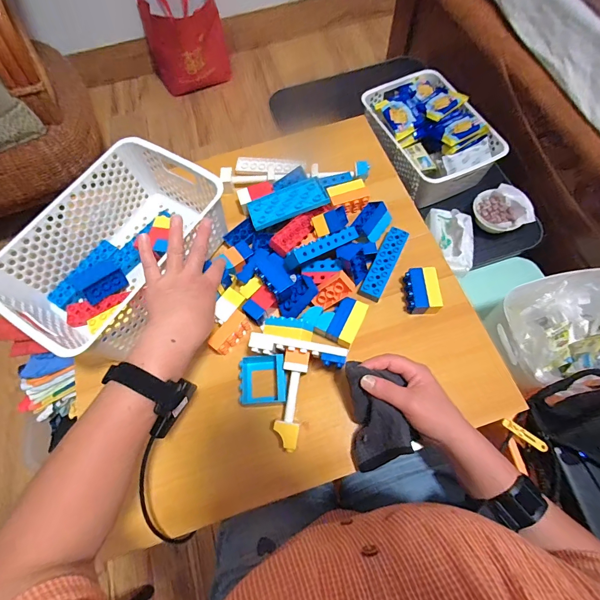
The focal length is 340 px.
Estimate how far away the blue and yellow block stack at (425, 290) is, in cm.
51.2
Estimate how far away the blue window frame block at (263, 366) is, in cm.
47.5
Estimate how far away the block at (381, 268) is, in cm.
54.0
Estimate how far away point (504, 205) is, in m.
0.74
